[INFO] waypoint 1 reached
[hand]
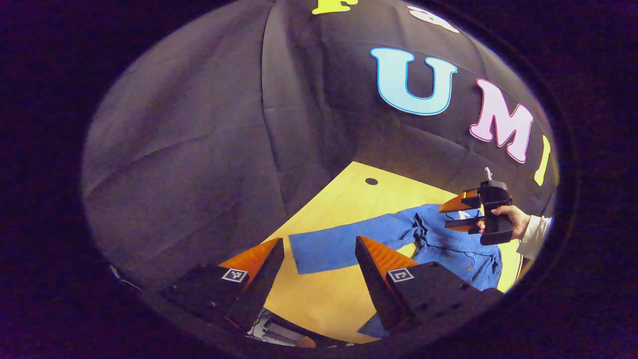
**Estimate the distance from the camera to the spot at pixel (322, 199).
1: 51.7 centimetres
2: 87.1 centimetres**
1

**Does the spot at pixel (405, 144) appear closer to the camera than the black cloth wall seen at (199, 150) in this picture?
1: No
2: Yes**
1

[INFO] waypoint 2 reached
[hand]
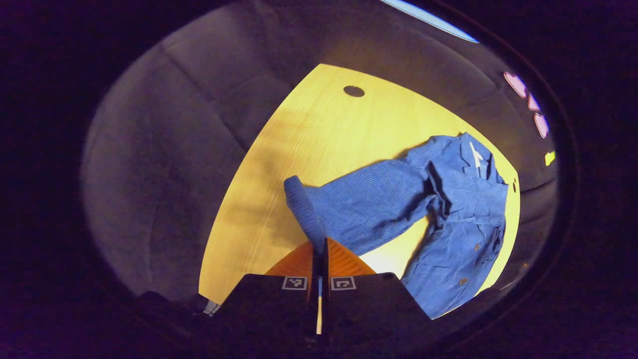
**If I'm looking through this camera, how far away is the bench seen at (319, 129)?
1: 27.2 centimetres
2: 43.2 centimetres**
1

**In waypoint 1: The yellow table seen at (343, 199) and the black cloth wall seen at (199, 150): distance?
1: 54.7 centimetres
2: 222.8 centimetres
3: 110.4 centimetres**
1

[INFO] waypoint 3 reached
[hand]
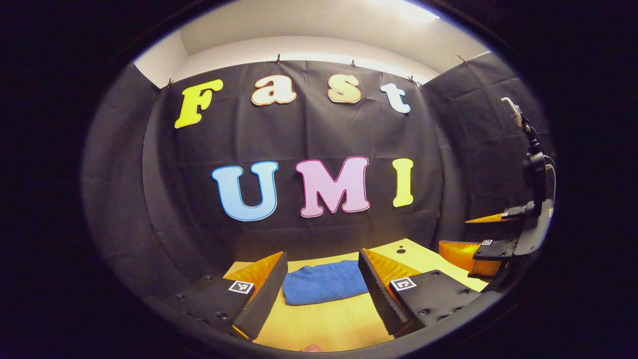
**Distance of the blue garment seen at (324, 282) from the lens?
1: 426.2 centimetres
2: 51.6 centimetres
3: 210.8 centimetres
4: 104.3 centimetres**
2

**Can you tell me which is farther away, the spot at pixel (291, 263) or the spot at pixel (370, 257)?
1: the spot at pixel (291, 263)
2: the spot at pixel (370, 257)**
1

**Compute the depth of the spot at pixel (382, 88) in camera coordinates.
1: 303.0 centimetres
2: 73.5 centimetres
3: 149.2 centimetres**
2

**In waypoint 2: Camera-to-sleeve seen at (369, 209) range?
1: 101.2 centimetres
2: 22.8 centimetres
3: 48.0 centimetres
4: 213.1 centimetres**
2

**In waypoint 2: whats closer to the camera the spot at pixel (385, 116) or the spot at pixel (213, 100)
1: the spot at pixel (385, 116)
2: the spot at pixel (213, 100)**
1

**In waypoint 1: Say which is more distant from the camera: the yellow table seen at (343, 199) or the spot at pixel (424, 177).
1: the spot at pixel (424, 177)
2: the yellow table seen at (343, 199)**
1

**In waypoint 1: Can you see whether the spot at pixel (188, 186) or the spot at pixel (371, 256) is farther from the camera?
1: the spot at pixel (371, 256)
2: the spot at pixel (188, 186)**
2

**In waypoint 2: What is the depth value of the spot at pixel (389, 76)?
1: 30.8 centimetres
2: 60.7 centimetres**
1

